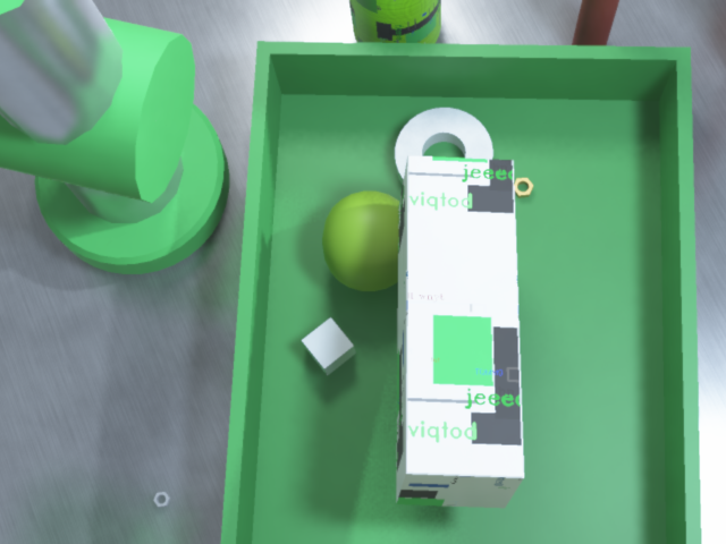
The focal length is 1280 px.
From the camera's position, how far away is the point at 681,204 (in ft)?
2.804

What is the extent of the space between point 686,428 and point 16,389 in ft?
1.536

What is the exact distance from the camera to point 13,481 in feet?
2.972

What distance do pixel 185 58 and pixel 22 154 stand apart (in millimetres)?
118

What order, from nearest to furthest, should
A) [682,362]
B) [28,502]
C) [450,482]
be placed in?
1. [450,482]
2. [682,362]
3. [28,502]

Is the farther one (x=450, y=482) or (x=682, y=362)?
(x=682, y=362)

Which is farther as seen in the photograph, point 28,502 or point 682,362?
point 28,502

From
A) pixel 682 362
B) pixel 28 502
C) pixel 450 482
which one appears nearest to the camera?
pixel 450 482

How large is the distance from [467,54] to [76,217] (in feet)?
0.988

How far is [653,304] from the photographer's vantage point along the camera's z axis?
0.911m

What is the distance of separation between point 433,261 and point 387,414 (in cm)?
15.8

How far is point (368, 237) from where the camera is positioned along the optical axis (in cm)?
86.3

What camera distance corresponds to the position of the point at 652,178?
0.936 m

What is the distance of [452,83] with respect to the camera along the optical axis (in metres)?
0.936

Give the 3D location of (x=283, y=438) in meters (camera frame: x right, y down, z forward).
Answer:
(-0.056, 0.117, 0.901)

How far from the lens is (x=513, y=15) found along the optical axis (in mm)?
979

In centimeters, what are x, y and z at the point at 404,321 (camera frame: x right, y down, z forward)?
(2.5, 3.0, 78.9)

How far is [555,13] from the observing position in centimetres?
97.8

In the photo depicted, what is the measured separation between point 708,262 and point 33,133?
1.570 feet

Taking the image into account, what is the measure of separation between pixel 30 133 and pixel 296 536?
33.2 centimetres

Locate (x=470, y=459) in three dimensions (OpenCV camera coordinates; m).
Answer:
(0.061, 0.108, 0.737)

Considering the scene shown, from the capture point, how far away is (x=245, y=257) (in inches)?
33.92
